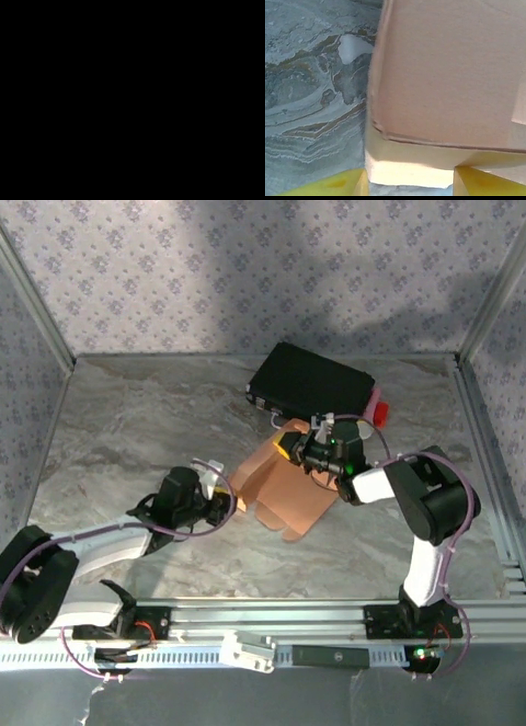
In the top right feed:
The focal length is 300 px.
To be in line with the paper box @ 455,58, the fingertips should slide 1.2 cm to the right.
